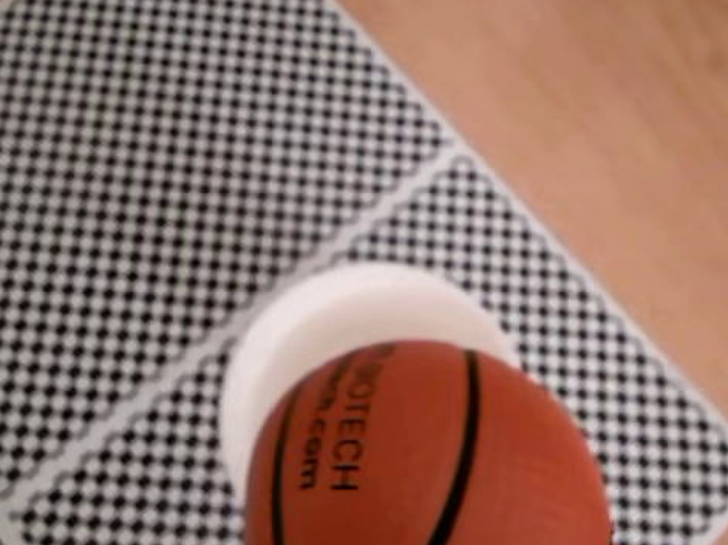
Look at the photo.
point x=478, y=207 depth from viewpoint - 0.272 meters.
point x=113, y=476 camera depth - 0.242 meters.
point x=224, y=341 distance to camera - 0.256 meters.
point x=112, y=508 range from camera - 0.240 meters.
